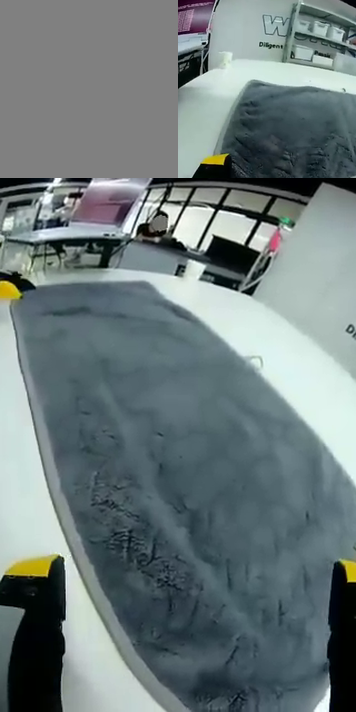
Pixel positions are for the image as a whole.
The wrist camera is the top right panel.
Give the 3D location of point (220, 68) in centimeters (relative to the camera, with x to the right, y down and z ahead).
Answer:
(-25.4, -11.0, 61.8)

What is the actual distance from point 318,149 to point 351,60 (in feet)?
7.170

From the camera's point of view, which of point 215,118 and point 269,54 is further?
point 269,54

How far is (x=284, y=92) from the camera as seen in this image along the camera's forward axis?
0.325 metres

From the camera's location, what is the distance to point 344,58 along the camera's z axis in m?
1.714

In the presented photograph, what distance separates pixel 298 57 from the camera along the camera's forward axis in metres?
2.356

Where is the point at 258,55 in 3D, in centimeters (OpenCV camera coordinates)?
(-21.8, -76.2, 269.5)

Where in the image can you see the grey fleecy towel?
[318, 137]

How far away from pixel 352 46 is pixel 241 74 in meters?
2.536

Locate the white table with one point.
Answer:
(180, 120)

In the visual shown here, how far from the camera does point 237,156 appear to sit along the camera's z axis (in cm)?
12.7

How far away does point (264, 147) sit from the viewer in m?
0.143

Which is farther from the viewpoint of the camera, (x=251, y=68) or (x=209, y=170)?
(x=251, y=68)

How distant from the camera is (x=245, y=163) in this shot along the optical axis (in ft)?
0.384

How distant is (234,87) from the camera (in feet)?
1.194

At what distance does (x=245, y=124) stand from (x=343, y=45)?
3.017 metres

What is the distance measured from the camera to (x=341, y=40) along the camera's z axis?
200.2 centimetres

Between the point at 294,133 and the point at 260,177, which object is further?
the point at 294,133

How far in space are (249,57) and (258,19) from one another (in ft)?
2.919
